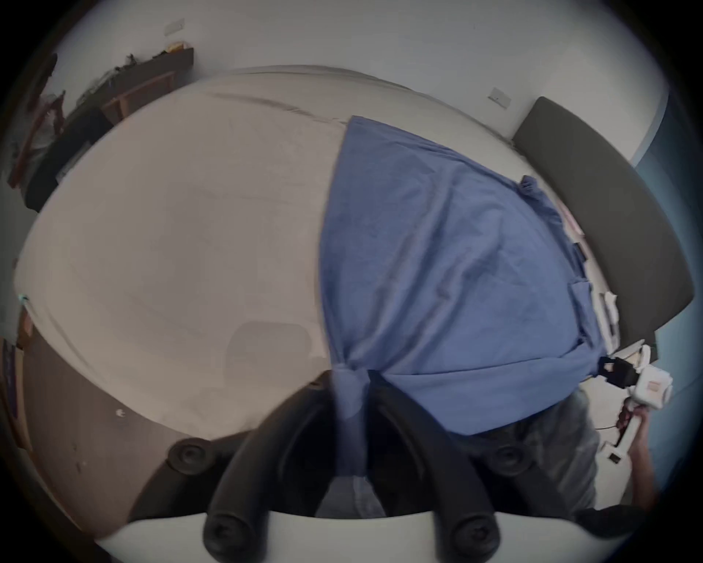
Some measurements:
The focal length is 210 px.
Please determine how far apart the surface at column 454, row 131 and the surface at column 281, row 116 are. Use a full sentence. Answer: Between the surface at column 454, row 131 and the surface at column 281, row 116, the distance is 54.4 centimetres.
Please determine how far apart the surface at column 191, row 225 and the surface at column 257, row 260 are. Use a full sentence. Answer: Between the surface at column 191, row 225 and the surface at column 257, row 260, the distance is 8.3 centimetres.
Please determine how far apart the surface at column 231, row 252 and the surface at column 303, row 116 are. Use a full sentence. Answer: Between the surface at column 231, row 252 and the surface at column 303, row 116, the distance is 34.0 centimetres.
